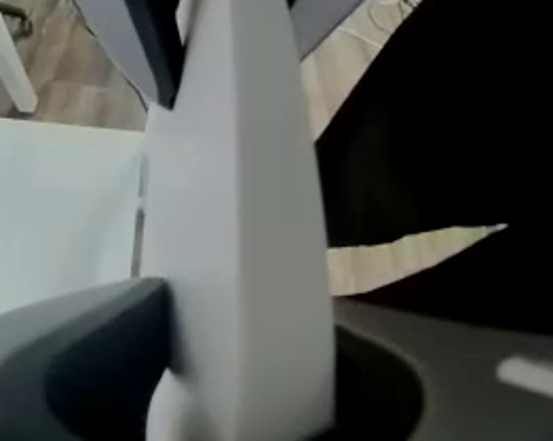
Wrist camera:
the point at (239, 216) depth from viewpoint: 6.7 centimetres
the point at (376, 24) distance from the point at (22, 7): 167.1 centimetres
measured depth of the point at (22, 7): 76.0 centimetres
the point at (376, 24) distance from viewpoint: 144.2 centimetres
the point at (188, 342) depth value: 9.2 centimetres
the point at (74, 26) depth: 83.9 centimetres
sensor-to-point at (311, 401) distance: 6.5 centimetres
